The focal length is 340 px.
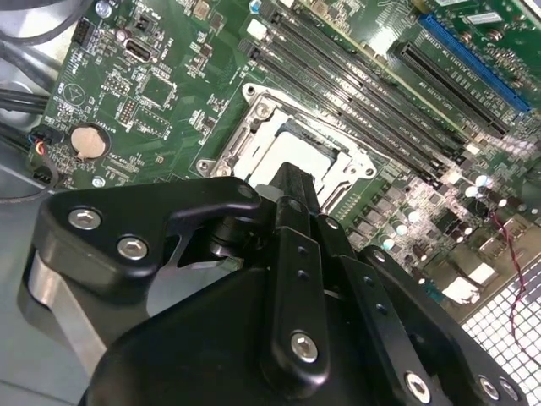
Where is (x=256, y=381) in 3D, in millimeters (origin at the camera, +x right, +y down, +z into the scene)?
(-2, 32, 60)

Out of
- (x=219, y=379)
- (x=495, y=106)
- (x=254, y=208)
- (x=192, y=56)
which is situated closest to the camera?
(x=219, y=379)

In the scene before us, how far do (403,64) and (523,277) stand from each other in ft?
0.532

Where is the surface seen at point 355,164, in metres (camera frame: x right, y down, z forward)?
(0.057, -0.024, 0.220)

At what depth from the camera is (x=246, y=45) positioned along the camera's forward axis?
174mm

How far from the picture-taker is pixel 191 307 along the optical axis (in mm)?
69

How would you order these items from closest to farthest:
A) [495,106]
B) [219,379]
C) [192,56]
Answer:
[219,379] < [192,56] < [495,106]

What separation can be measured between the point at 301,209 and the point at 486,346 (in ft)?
0.616

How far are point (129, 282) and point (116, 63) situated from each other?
0.169m

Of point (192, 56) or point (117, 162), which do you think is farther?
point (117, 162)

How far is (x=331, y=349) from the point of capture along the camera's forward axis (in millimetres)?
73

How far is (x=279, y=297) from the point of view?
0.072m

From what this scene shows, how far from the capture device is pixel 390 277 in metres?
0.108

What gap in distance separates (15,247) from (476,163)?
28.5 centimetres

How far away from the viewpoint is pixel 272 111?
0.202 metres

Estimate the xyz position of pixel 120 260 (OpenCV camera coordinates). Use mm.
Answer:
(-30, 12, 66)

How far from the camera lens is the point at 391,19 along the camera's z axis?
188 millimetres

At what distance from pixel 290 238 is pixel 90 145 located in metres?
0.166

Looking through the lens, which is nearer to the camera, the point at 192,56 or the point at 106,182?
the point at 192,56

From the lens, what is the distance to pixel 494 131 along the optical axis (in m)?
0.210

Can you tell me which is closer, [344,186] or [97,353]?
[97,353]

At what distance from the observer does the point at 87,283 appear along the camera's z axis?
0.221 ft
